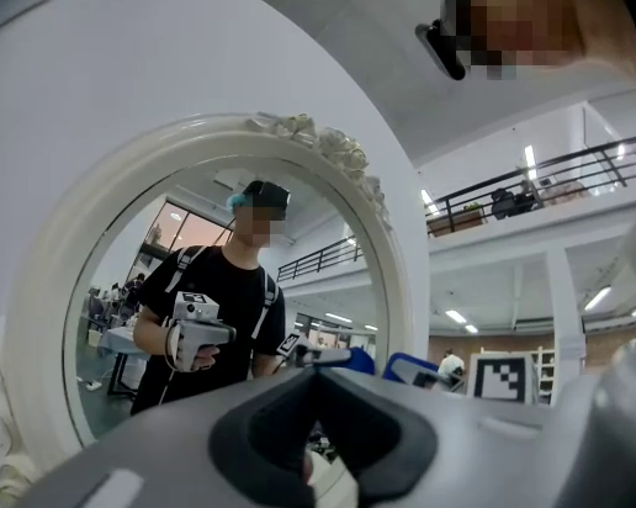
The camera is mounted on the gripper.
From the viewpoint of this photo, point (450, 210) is 262.5 cm away.
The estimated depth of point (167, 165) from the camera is 15.4 cm.
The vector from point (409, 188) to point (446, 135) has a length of 374.3 cm.
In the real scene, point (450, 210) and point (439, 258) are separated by 91.9 cm, point to point.
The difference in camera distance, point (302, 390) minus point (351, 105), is -45.6 cm.
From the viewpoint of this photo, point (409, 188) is 66.8 cm away.
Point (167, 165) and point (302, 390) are 23.3 cm apart.
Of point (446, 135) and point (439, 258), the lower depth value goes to point (439, 258).
